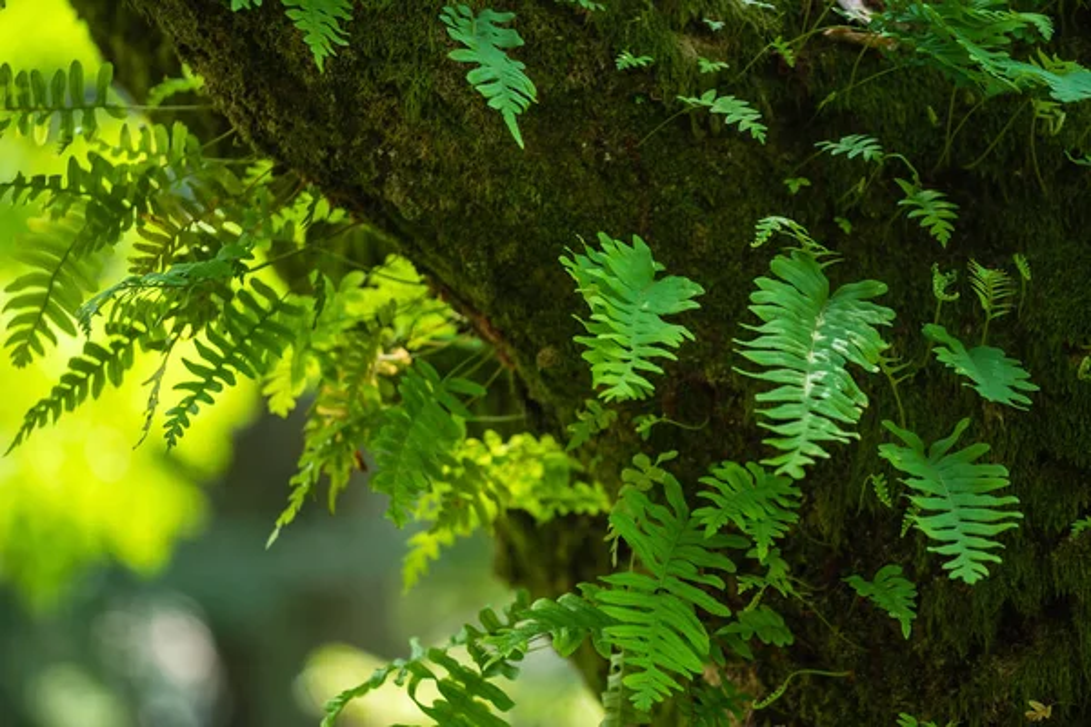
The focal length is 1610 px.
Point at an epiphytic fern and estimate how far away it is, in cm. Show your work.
Pixel: (662, 591)
Opposite edges: (650, 707), (668, 473)
Size in pixels = sqrt((668 - 650)**2 + (707 - 473)**2) = 235 px
Actual size ~ 15.5 cm
Distance = focal length * actual size / size in pixels = 1610 * 15.5 / 235 = 106.2 cm
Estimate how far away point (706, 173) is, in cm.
117.8
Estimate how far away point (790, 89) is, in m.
1.203
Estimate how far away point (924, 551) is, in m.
1.115
